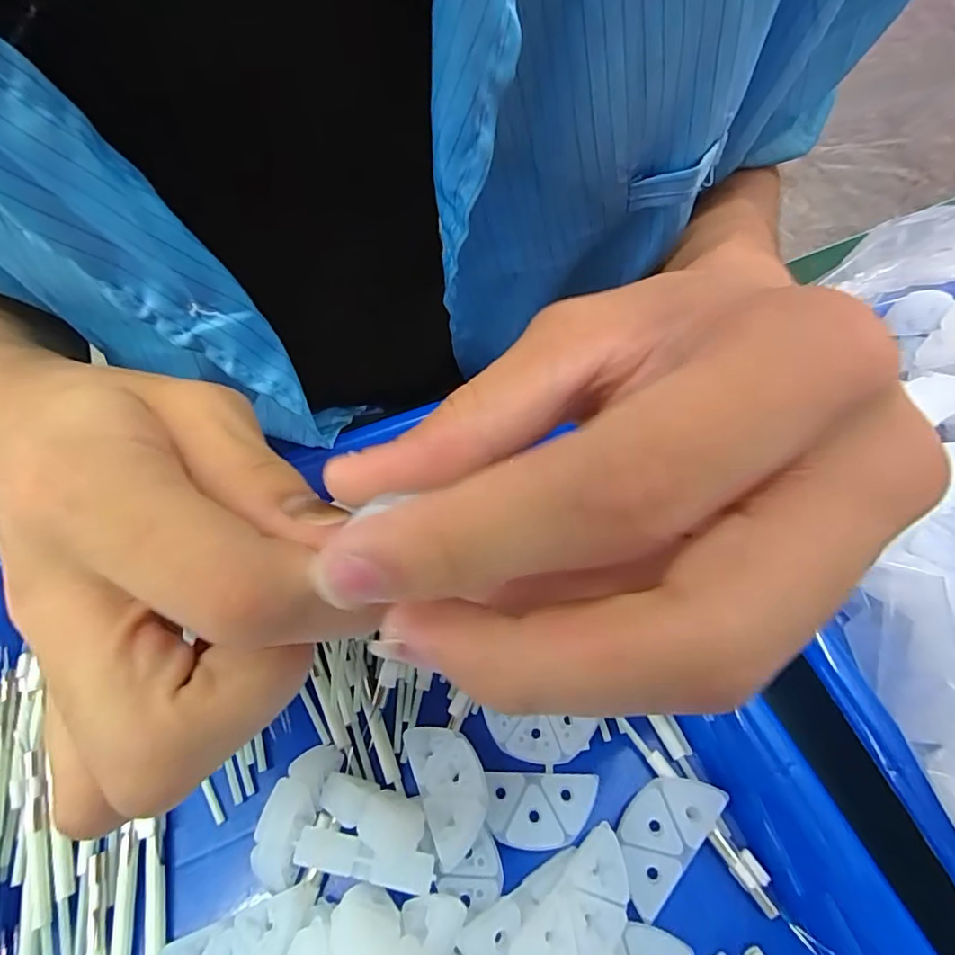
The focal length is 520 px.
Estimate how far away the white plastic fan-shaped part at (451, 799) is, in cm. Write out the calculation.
Edges: (415, 727), (457, 865)
Physical size ≈ 4.3 cm
Size in pixels = √((457 − 415)² + (865 − 727)²) = 144 px
Depth = focal length × physical size ÷ size in pixels = 520 × 4.3 ÷ 144 = 15.5 cm
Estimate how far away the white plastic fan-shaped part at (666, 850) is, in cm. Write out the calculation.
Edges: (724, 791), (640, 916)
Physical size ≈ 4.4 cm
Size in pixels = √((724 − 640)² + (916 − 791)²) = 151 px
Depth = focal length × physical size ÷ size in pixels = 520 × 4.4 ÷ 151 = 15.2 cm
